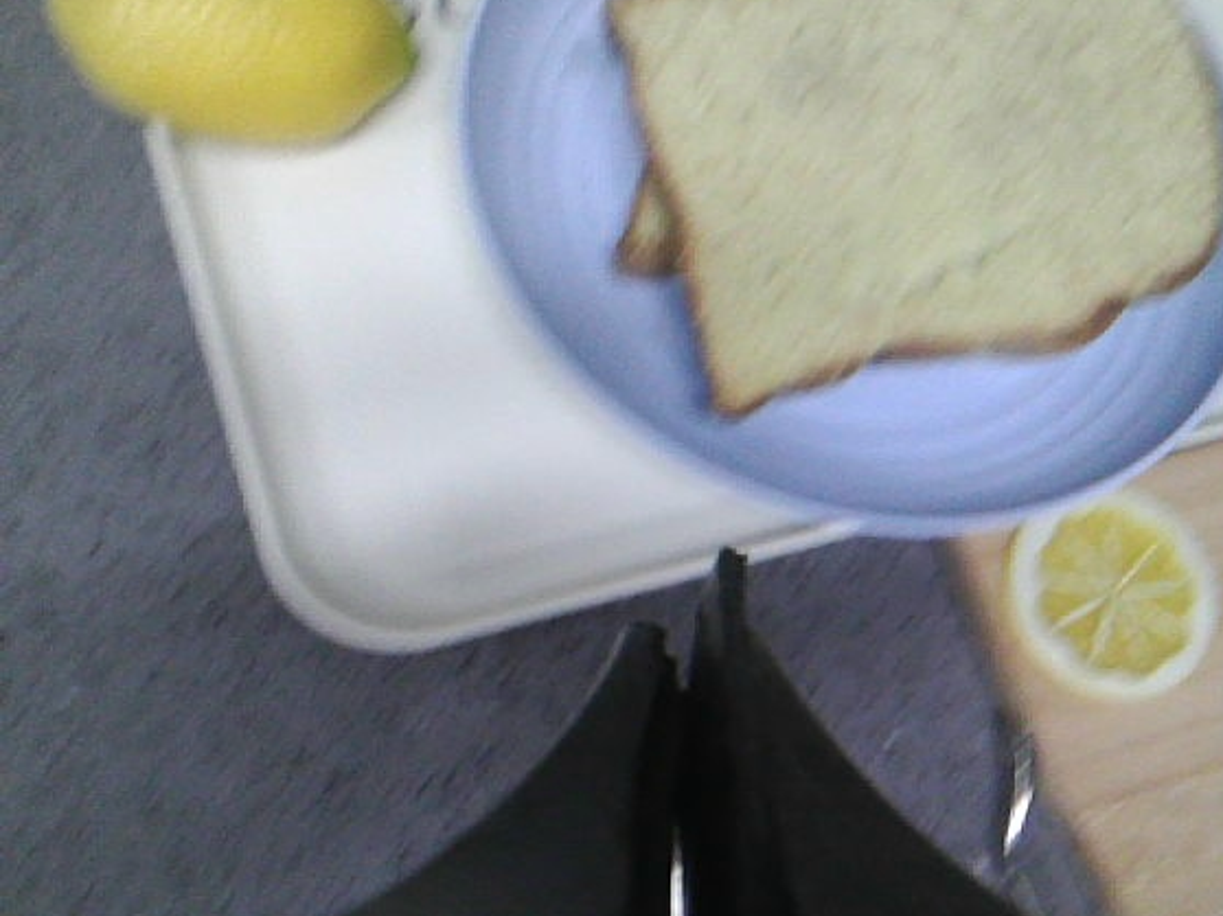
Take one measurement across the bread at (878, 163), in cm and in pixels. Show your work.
Actual size ≈ 13.4 cm
Opposite edges: (671, 205), (1217, 96)
Size in the image = √((1217 − 671)² + (205 − 96)²) = 557 px
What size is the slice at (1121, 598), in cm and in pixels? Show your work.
Actual size ≈ 5.7 cm
Opposite edges: (1015, 632), (1210, 571)
Size in the image = √((1210 − 1015)² + (632 − 571)²) = 204 px
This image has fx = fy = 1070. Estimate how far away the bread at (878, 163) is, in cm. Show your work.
Depth = focal length × actual size / size in the image = 1070 × 13.4 / 557 = 25.7 cm
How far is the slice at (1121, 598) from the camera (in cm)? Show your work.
Depth = focal length × actual size / size in the image = 1070 × 5.7 / 204 = 29.9 cm
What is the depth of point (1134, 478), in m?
0.29
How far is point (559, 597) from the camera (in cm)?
27.1
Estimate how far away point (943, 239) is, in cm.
26.1
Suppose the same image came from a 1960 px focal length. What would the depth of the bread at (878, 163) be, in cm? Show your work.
Depth = focal length × actual size / size in the image = 1960 × 13.4 / 557 = 47.2 cm
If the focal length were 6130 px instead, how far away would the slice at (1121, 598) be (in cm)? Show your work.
Depth = focal length × actual size / size in the image = 6130 × 5.7 / 204 = 171.3 cm
